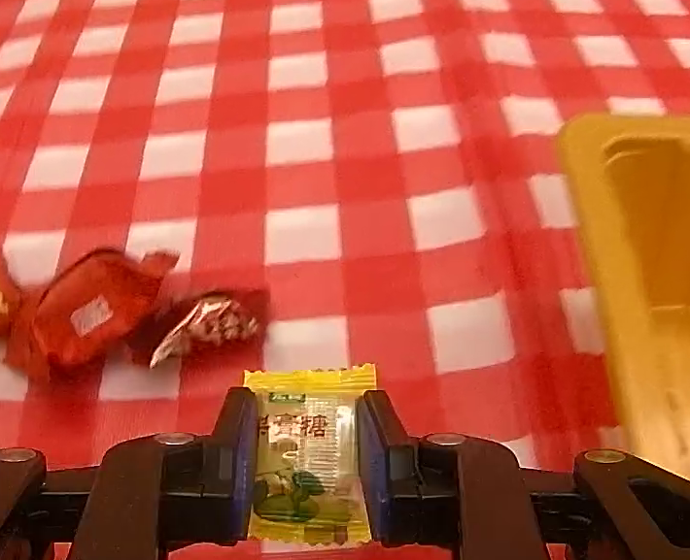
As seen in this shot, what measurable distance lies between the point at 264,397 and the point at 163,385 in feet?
0.372

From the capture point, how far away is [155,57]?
37.0 cm

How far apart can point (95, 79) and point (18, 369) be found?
0.183 m

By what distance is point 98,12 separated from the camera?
1.338 ft

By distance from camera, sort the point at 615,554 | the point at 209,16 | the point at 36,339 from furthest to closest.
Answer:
the point at 209,16
the point at 36,339
the point at 615,554

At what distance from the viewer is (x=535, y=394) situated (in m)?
0.226

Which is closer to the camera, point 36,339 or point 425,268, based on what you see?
point 36,339

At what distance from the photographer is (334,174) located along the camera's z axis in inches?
11.85

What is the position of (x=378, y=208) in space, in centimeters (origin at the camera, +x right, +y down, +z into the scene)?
(1.3, -2.8, 28.7)

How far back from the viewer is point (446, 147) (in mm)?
306

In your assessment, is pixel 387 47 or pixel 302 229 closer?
pixel 302 229

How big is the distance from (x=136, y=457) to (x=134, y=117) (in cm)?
27.7

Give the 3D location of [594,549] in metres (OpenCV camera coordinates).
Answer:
(0.030, 0.033, 0.081)

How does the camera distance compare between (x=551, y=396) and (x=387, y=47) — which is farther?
(x=387, y=47)

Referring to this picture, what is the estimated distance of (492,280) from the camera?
0.258 m

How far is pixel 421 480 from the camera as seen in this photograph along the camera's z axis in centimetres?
10.0

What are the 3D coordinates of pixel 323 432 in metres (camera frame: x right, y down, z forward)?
(-0.004, 0.028, 0.130)

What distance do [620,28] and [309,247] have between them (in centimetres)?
22.7

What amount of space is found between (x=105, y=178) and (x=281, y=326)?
0.119 metres

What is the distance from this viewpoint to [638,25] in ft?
1.208

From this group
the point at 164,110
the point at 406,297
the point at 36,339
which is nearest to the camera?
the point at 36,339

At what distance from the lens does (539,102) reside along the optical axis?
322 millimetres

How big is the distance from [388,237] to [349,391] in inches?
5.65
